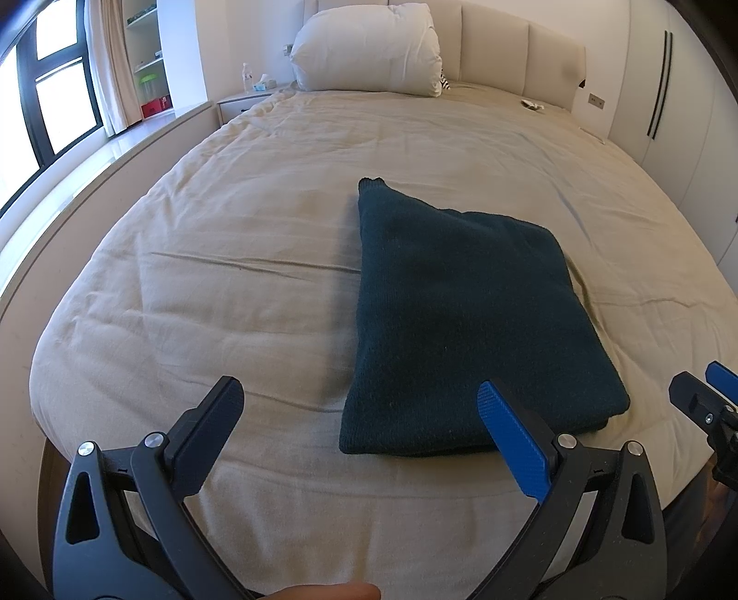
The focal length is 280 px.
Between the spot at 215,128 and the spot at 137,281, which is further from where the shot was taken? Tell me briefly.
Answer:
Looks like the spot at 215,128.
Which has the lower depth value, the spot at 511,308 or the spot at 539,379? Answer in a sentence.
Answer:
Pretty sure it's the spot at 539,379.
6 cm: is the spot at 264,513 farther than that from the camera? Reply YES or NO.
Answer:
YES
